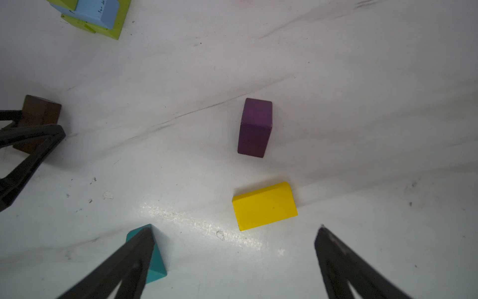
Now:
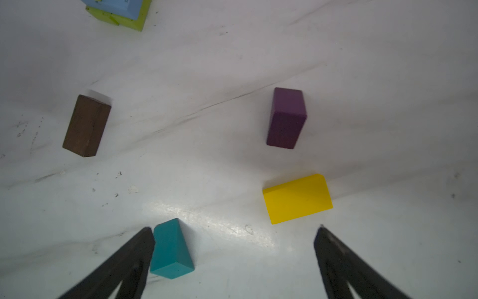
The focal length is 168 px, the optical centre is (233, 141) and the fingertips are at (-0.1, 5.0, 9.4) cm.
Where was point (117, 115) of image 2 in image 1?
[91, 122]
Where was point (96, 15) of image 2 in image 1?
[72, 23]
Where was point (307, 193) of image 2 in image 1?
[273, 201]
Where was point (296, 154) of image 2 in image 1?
[265, 162]
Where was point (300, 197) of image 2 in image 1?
[267, 205]
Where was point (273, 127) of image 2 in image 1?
[241, 137]
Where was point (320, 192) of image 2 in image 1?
[286, 200]
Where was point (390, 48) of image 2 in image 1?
[356, 63]
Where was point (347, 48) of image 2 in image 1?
[315, 62]
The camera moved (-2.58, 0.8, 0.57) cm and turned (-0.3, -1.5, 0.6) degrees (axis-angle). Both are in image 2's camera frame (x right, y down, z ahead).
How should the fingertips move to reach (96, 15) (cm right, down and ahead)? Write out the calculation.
In image 1: (72, 23)
Lens distortion: small
Without the rotation = (72, 23) rotated by (0.3, 1.5, -0.6) degrees = (78, 26)
Parallax in x = 78 − 96 = -18 px
Pixels from centre = 78 − 233 = -155 px
Depth = (focal length × move right − pixels from centre × move ahead) / parallax = (168 × (-2.58) − (-155) × 0.57) / (-18) = (-433.44 − (-88.35)) / (-18) = -345.09 / (-18) = 19.2 cm
Right of the camera ≈ -15.8 cm
Down from the camera ≈ -13.5 cm
Offset = (right, down, depth) − fingertips = (-15.8, -13.5, 19.2) − (-0.1, 5.0, 9.4) = (-15.7, -18.5, 9.8) cm
If I closed now, would that point be between the fingertips? no
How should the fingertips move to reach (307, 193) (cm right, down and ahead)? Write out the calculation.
In image 1: (273, 201)
Lens distortion: small
Without the rotation = (273, 201) rotated by (0.3, 1.5, -0.6) degrees = (278, 200)
Parallax in x = 278 − 307 = -29 px
Pixels from centre = 278 − 233 = 45 px
Depth = (focal length × move right − pixels from centre × move ahead) / parallax = (168 × (-2.58) − 45 × 0.57) / (-29) = (-433.44 − 25.65) / (-29) = -459.09 / (-29) = 15.8 cm
Right of the camera ≈ 7.0 cm
Down from the camera ≈ 4.6 cm
Offset = (right, down, depth) − fingertips = (7.0, 4.6, 15.8) − (-0.1, 5.0, 9.4) = (7.1, -0.4, 6.4) cm
If I closed now, would that point be between the fingertips? no
